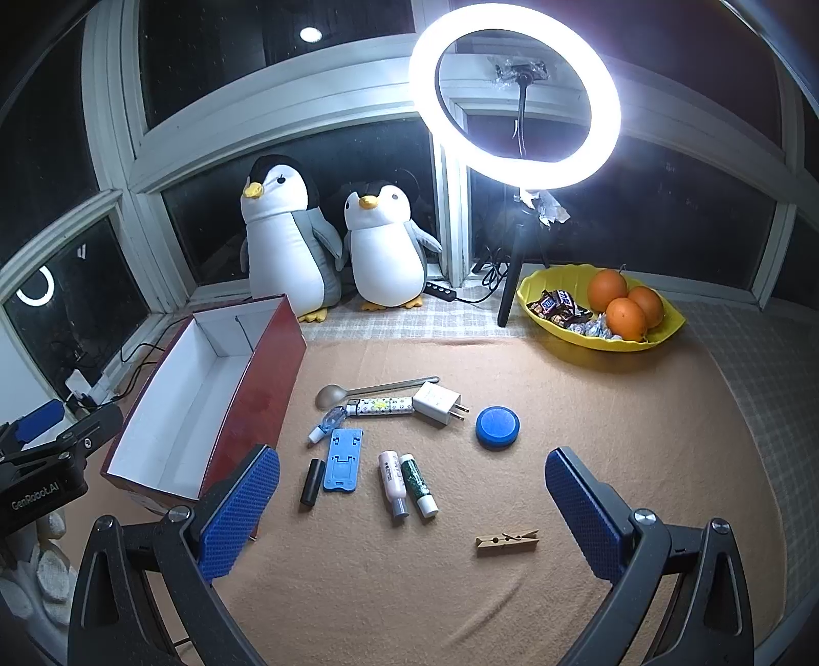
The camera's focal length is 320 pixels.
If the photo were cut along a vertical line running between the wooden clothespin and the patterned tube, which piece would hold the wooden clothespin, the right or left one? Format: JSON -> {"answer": "right"}
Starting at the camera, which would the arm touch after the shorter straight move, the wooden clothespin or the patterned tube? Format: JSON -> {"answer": "the wooden clothespin"}
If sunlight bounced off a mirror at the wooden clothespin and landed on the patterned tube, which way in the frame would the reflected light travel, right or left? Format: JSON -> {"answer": "left"}
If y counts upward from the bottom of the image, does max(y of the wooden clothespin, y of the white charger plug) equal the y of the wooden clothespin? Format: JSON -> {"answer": "no"}
